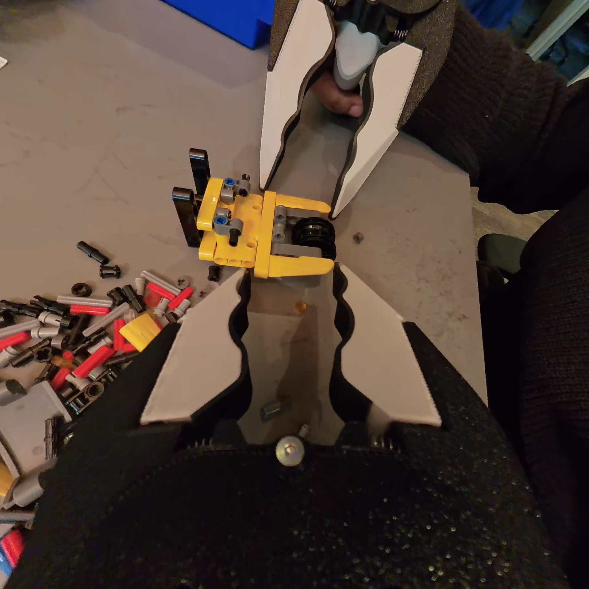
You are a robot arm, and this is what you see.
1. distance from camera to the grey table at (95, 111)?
16.7 centimeters
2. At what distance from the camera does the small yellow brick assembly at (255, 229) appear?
15.6 centimeters
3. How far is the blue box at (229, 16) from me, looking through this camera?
22.0 centimeters
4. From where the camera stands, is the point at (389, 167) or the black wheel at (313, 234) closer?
the black wheel at (313, 234)
